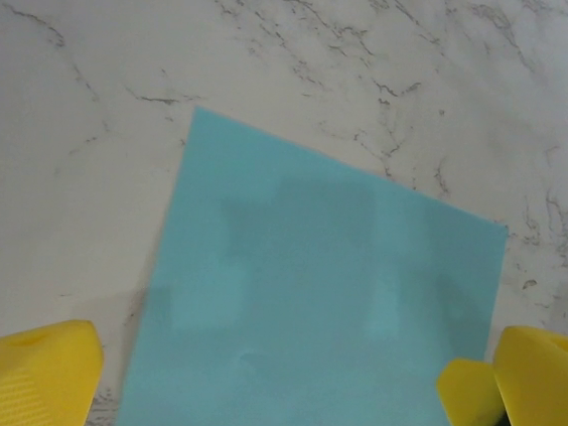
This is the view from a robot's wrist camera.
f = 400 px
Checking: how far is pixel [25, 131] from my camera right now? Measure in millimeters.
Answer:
127 millimeters.
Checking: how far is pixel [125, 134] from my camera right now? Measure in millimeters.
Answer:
140 millimeters.
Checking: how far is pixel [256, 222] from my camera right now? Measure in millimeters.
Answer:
162 millimeters.
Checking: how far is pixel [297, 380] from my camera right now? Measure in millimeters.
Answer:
171 millimeters.
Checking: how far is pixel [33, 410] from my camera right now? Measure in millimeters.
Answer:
72 millimeters.
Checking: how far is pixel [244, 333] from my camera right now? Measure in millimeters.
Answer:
160 millimeters.
